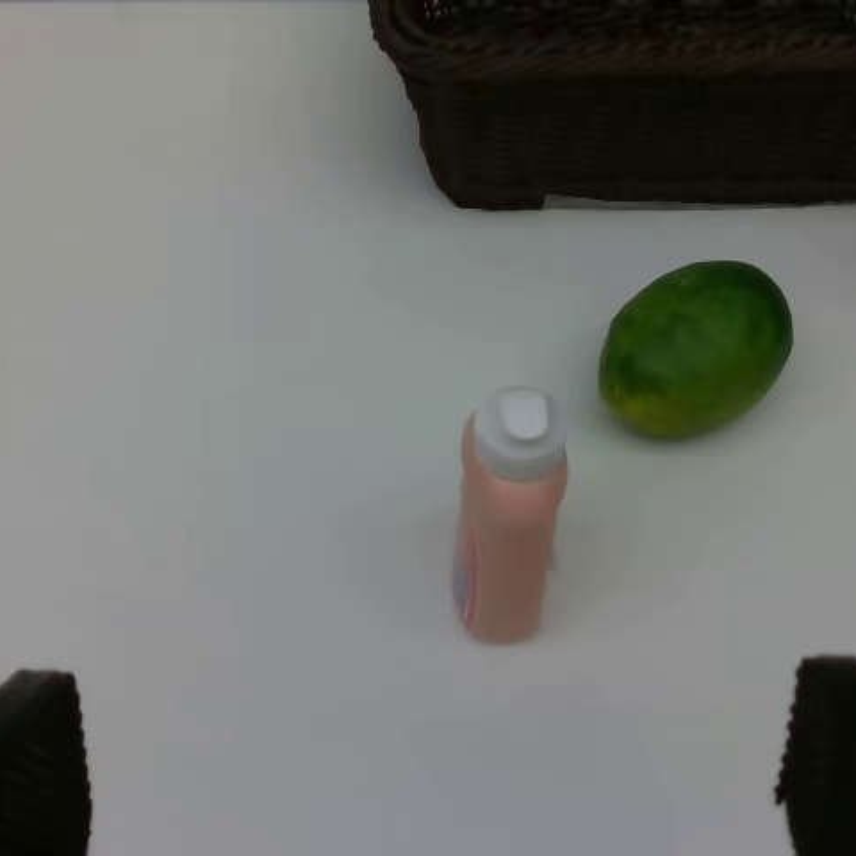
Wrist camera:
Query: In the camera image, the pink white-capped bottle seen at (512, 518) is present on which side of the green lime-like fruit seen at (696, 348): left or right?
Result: Left.
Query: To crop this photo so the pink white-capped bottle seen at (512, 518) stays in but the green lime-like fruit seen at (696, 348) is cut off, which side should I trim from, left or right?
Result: Right.
